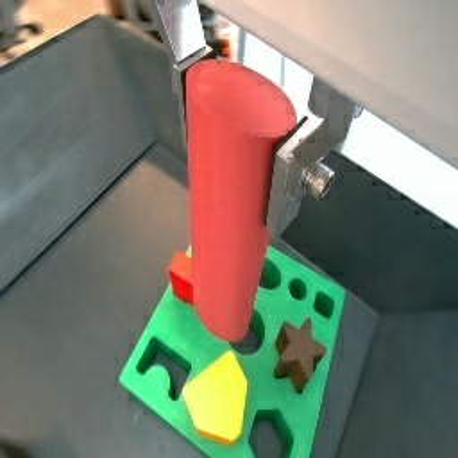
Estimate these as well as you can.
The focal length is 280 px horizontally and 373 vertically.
Does the yellow block at pixel (215, 399) fit in 140 millimetres of space side to side? Answer yes or no. yes
Camera distance of the green board at pixel (290, 292) (mm)? Depth: 433 millimetres.
